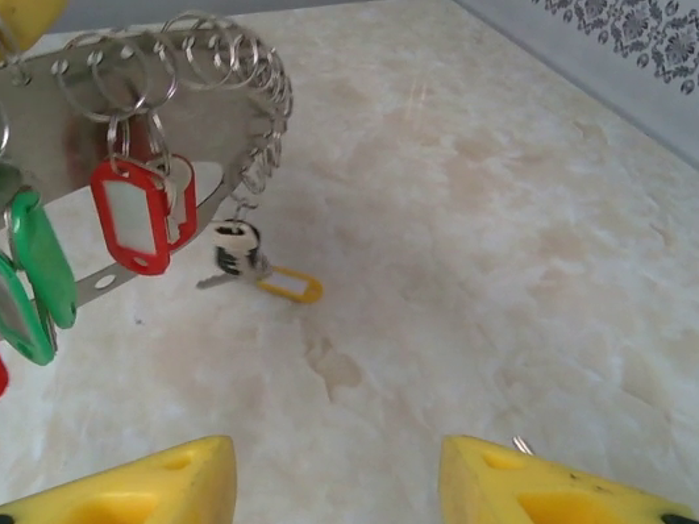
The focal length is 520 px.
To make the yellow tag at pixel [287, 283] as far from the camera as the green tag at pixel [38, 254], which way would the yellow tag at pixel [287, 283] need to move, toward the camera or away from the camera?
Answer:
toward the camera
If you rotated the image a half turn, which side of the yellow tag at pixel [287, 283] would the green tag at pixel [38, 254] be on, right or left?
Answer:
right
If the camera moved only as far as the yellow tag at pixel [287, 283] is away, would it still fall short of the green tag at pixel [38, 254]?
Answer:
no
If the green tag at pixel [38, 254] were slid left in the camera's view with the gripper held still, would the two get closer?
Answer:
no
